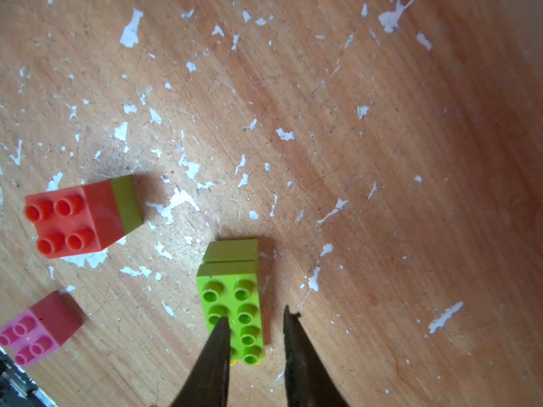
Compared with the jaws, the green brick at <234, 309> is off to the left.
The forward offset of the green brick at <234, 309> from the gripper's fingertips along the tool axis is 22 mm.
